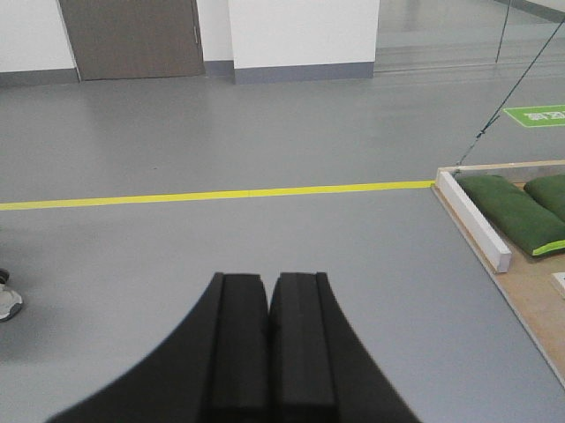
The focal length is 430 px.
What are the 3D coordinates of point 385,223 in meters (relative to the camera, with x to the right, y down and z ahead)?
(0.417, 0.117, 1.604)

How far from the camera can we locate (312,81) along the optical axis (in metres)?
3.02

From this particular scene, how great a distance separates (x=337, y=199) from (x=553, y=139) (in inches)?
47.07

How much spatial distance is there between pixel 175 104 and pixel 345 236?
168.0 centimetres

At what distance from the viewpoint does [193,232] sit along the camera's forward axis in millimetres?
1620

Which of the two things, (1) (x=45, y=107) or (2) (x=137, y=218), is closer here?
(2) (x=137, y=218)

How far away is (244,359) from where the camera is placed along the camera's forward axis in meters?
0.10

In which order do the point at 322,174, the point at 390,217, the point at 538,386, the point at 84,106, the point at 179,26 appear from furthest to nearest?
the point at 179,26 > the point at 84,106 > the point at 322,174 > the point at 390,217 > the point at 538,386

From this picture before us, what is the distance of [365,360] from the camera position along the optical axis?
0.365 ft

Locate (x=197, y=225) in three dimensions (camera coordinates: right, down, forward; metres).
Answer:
(-0.284, 0.128, 1.658)

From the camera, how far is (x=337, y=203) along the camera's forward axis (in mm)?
1730

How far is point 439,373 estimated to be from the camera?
107.7 centimetres

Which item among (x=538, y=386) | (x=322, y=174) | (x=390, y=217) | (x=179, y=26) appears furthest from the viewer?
(x=179, y=26)

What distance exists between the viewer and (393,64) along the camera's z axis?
3.16 m

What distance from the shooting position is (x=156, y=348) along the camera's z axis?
0.10 meters

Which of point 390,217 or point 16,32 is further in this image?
point 16,32

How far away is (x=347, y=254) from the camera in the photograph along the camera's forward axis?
146.9 centimetres

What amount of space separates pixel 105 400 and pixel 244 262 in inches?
55.02

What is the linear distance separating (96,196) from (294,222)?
0.88 metres

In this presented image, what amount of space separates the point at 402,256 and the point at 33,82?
305.0 cm

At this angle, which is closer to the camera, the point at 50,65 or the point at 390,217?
the point at 390,217

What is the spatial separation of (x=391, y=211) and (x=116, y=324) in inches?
40.80

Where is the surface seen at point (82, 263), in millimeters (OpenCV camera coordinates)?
(-652, 249, 1507)
